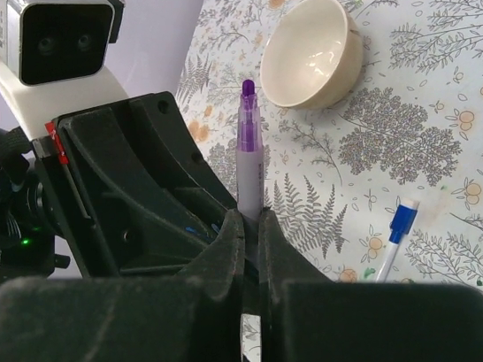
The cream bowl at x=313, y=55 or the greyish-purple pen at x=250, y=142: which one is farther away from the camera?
cream bowl

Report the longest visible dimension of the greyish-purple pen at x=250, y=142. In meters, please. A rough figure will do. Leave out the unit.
0.06

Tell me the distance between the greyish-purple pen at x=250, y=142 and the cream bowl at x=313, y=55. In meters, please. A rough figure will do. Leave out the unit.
0.30

